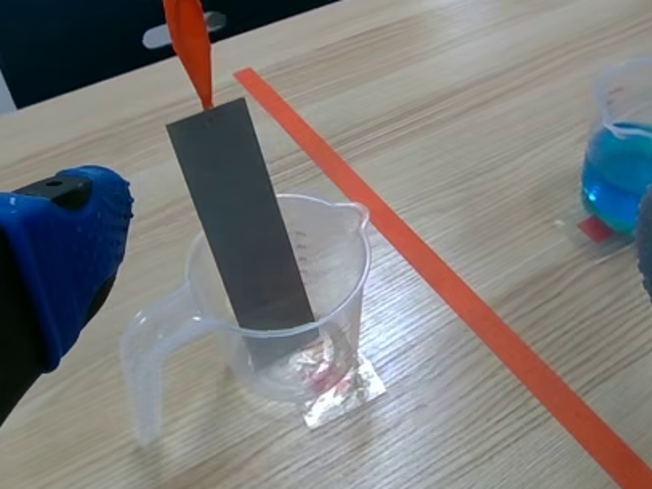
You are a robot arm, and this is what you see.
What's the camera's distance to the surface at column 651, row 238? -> ~10.6 centimeters
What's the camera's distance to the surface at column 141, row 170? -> ~50.4 centimeters
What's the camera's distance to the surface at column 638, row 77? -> ~42.5 centimeters
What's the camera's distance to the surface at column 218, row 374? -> ~37.4 centimeters
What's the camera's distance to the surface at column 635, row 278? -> ~40.6 centimeters
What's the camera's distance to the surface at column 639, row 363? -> ~36.4 centimeters
